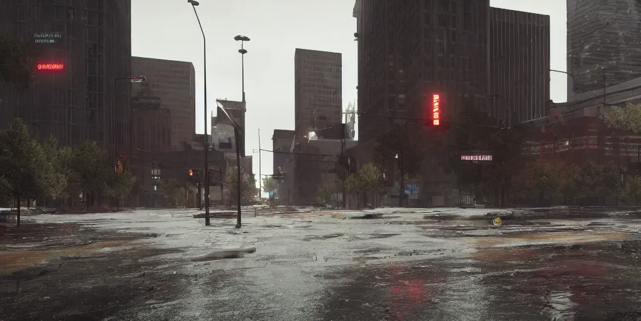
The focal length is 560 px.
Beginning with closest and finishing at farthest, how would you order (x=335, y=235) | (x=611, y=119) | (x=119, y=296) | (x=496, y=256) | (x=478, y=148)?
(x=119, y=296), (x=496, y=256), (x=335, y=235), (x=611, y=119), (x=478, y=148)

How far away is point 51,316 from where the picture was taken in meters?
7.76

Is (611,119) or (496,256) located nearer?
(496,256)

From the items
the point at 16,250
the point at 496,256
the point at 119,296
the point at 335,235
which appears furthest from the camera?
the point at 335,235

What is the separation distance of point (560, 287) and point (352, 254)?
700 centimetres

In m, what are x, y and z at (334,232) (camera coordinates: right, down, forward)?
(0.65, 3.30, 25.94)

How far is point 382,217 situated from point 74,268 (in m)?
34.1

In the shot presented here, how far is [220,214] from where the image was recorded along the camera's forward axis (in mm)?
53531

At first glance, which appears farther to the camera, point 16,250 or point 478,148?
point 478,148

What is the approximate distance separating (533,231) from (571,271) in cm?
1427

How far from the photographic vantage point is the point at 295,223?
35.2 metres

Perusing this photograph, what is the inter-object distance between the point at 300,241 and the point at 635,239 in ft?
39.1

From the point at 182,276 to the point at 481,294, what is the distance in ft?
19.8

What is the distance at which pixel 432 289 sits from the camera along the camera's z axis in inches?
385

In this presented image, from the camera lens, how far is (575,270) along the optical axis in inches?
473

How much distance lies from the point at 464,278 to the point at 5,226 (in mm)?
32724

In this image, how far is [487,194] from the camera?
76.8 metres

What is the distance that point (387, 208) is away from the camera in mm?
77375

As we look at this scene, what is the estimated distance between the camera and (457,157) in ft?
156

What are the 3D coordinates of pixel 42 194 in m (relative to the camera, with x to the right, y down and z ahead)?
(-28.78, 3.54, 58.41)

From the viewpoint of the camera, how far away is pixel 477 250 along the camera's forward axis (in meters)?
16.7

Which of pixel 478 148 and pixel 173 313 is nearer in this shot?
pixel 173 313

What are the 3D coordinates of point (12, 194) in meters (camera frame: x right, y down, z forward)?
(-15.83, 1.72, 28.94)
